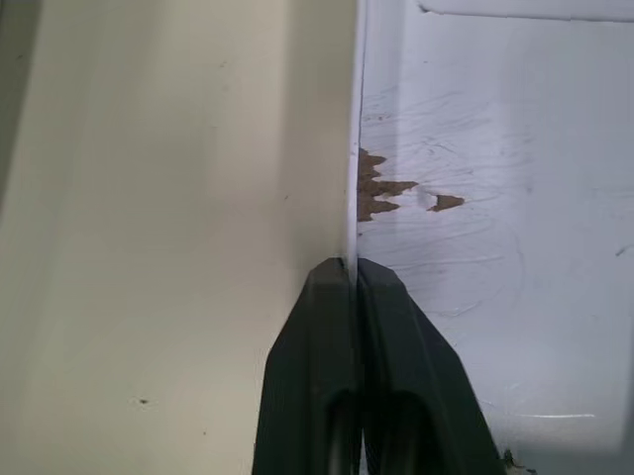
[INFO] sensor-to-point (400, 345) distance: 6.5 centimeters
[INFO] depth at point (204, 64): 11.3 centimeters
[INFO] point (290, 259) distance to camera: 11.0 centimeters
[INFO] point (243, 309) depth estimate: 10.8 centimeters
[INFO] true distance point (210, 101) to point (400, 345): 8.6 centimeters
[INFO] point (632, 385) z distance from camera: 10.7 centimeters
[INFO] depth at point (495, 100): 10.9 centimeters
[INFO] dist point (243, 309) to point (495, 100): 9.2 centimeters
